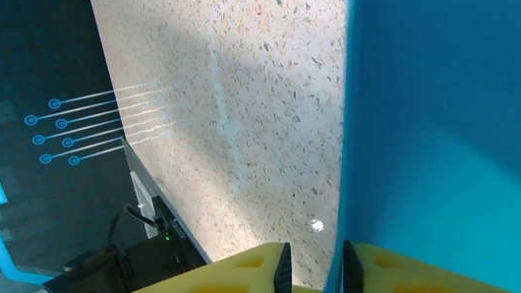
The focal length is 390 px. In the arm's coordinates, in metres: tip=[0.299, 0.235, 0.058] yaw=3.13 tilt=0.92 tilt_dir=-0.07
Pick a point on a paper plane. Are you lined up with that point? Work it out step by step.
Paper plane: at (468, 125)
Spot straight below the gripper: (439, 190)
Error right in the picture: about 0.006 m
Error up in the picture: about 0.025 m
Picture right, in the arm's axes = (cos(yaw), sin(yaw)) = (cos(3.13), sin(3.13)) = (-1.000, 0.012)
Picture up, in the arm's axes = (-sin(yaw), cos(yaw)) = (-0.012, -1.000)
Move = error right * picture right + error up * picture up = 0.006 * (-1.000, 0.012) + 0.025 * (-0.012, -1.000) = (-0.006, -0.025) m
Target = tip + move = (0.299, 0.235) + (-0.006, -0.025) = (0.293, 0.210) m
Length of the move = sqrt((-0.006)^2 + (-0.025)^2) = 0.026 m
Lined up (within 0.02 m)? 0.026 >= 0.02, so no
